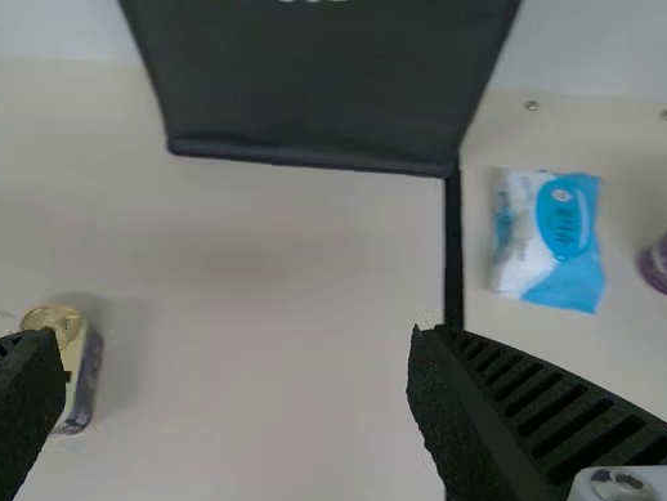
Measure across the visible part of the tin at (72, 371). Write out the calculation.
Actual span ≈ 10.4 cm
Opposite edges: (51, 304), (88, 422)
Apparent span = √((88 − 51)² + (422 − 304)²) = 124 px
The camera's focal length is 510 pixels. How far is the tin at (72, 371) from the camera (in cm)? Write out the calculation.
Distance from the camera = focal length × actual span / apparent span = 510 × 10.4 / 124 = 42.8 cm
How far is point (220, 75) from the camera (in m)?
0.443
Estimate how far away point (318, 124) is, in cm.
48.4
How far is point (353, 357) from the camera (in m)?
0.445
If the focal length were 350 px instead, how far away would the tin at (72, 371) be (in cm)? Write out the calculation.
Distance from the camera = focal length × actual span / apparent span = 350 × 10.4 / 124 = 29.4 cm
